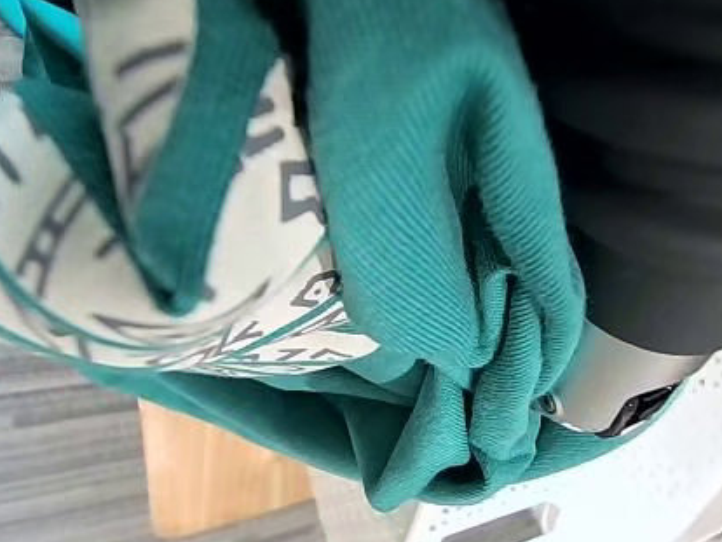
> Can you tell how far the bunched teal cloth at [417, 201] is from the camera, in cm?
About 5.9 cm.
> How far back from the lens is the point at [504, 187], in cm?
About 6.1 cm.
> Checking: how far is the point at [164, 297] from my camera right now, in cm?
About 6.0 cm.
> Distance of the point at [89, 323] from the lens, in cm?
About 6.1 cm.
